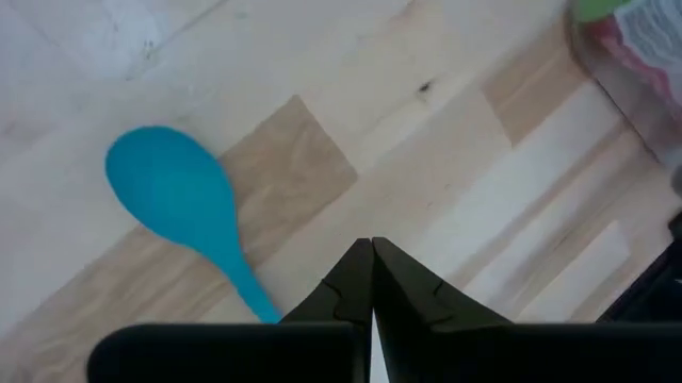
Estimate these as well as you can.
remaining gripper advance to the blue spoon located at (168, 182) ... 3 cm
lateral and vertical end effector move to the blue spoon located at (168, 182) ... left by 8 cm; up by 2 cm
